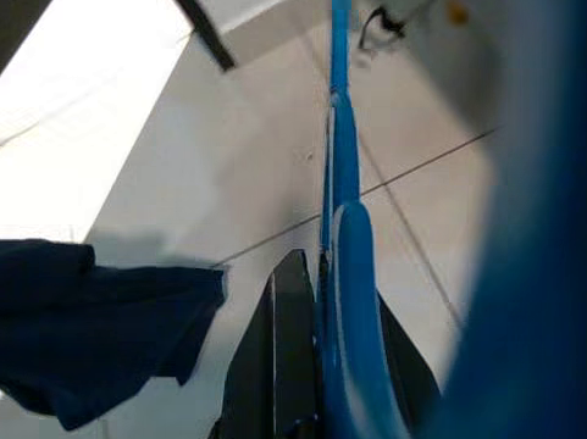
> Pixel (278, 93): less than 550 mm from camera?
no
> distance camera pixel (217, 199)
Tell me briefly.
884 mm.
> Need depth of pixel (292, 409) from the camera. Tell me briefly.
Approximately 69 mm.
> I'd like the distance from the camera to pixel (375, 57). Tell me briefly.
Roughly 910 mm.
> How far is pixel (278, 93) away from pixel (292, 409)? Tell me briefly.
roughly 904 mm
